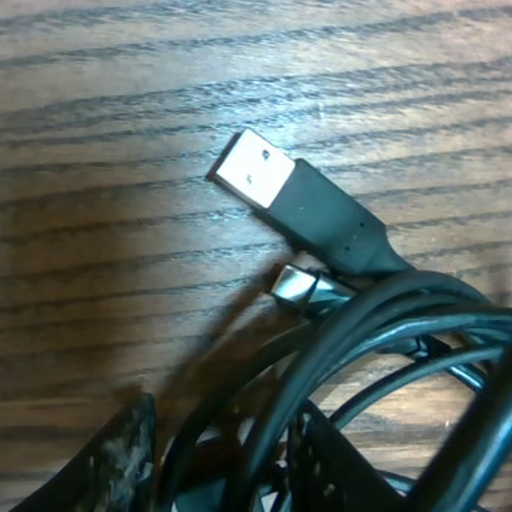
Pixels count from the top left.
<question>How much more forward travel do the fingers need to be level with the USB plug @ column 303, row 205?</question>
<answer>2 centimetres</answer>
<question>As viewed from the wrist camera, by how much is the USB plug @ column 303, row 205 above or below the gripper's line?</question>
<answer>Up by 4 centimetres</answer>
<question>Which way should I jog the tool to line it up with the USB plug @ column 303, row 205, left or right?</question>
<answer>Right</answer>
